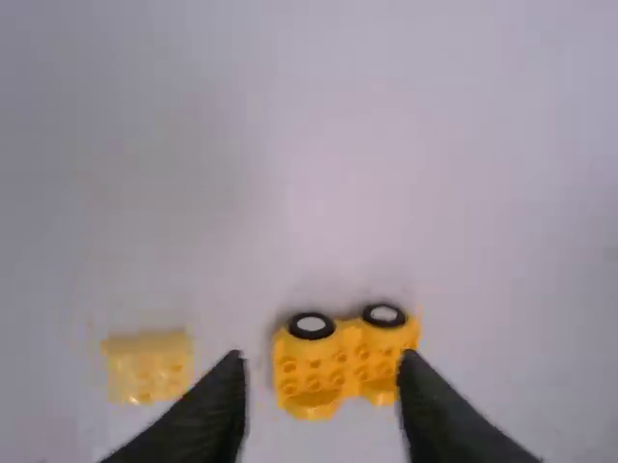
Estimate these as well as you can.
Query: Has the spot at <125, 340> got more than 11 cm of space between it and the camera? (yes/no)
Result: yes
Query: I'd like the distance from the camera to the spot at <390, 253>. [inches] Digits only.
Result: 9.7
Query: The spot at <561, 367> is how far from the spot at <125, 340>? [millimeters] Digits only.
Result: 346
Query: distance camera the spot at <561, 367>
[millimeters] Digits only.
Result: 325
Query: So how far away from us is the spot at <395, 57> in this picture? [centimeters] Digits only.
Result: 21.1
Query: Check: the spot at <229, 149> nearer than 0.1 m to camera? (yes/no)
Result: no
